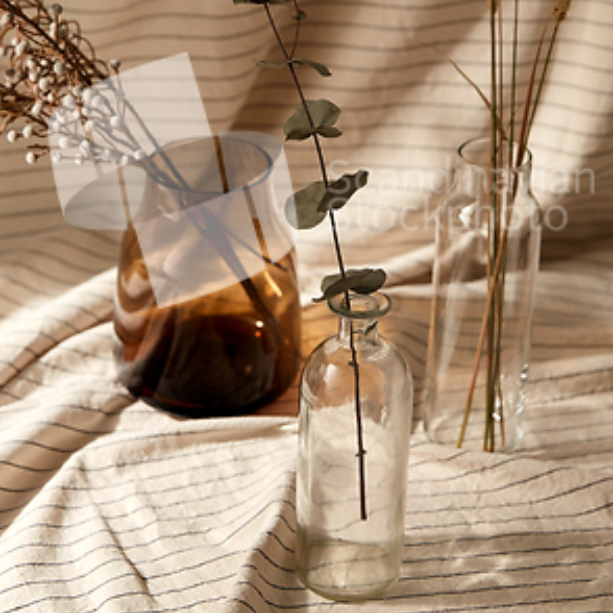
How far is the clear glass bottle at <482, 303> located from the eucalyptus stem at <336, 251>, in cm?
about 14.4 cm
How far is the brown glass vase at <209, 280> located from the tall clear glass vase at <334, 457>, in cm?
about 18.3 cm
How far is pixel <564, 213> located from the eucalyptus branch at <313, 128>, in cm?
about 50.9 cm
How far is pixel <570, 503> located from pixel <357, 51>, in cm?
about 43.3 cm
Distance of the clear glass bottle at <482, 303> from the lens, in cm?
about 107.2 cm
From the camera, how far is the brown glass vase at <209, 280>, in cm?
about 105.5 cm
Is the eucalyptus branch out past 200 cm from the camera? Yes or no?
no
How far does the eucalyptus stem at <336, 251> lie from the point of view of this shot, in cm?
about 98.0 cm
